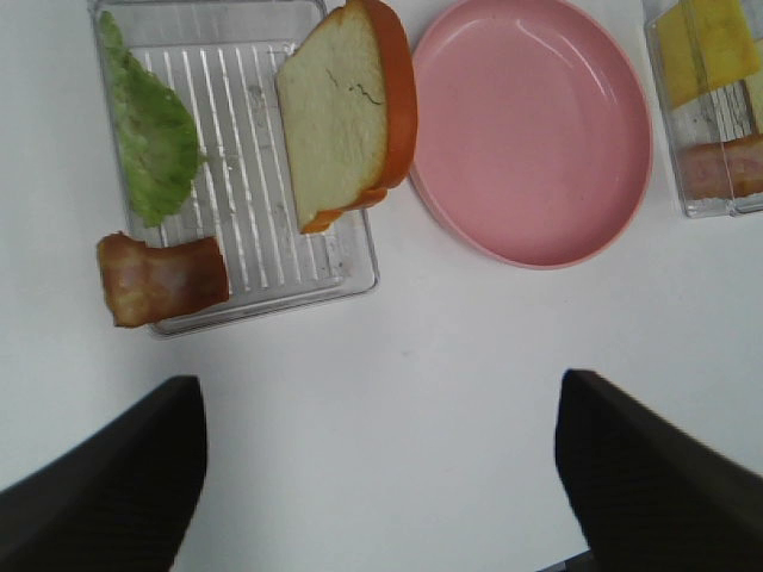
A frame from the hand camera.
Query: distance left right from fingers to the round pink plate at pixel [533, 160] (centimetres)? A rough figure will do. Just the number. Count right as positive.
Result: 12
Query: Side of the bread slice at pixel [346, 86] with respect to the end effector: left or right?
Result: left
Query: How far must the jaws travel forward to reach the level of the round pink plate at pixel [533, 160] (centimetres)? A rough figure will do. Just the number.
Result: 35
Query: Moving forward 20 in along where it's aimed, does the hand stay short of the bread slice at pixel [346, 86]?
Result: no
